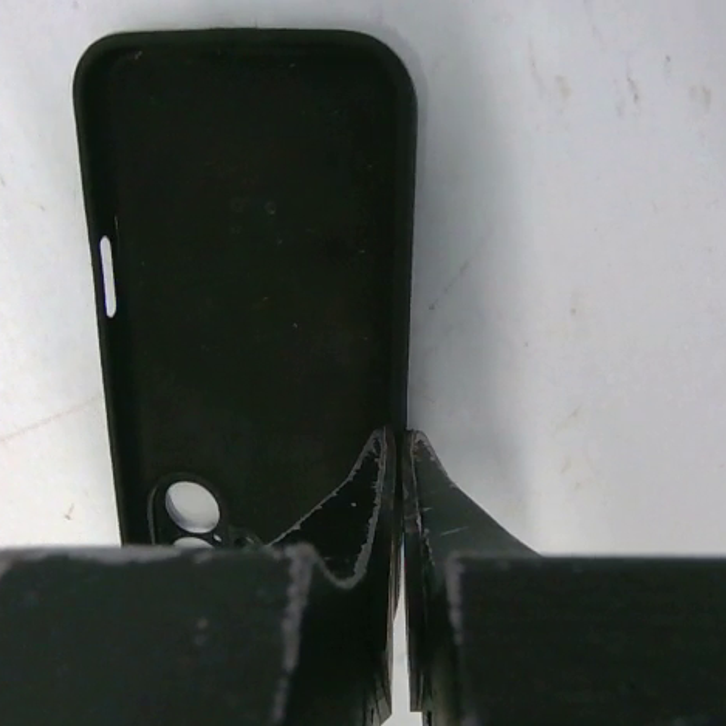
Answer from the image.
What's the end-to-end length of the matte black phone case?
[A] 3 centimetres [B] 8 centimetres [C] 12 centimetres [D] 5 centimetres
Answer: C
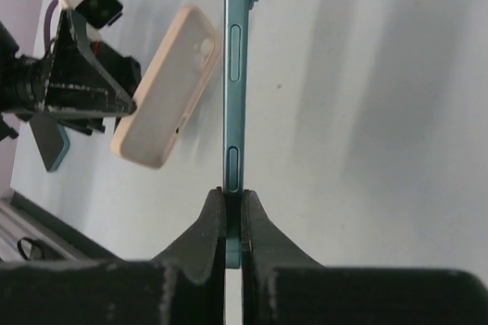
What's the end-to-end length of the beige phone case?
[A] 15 centimetres [B] 7 centimetres
Answer: A
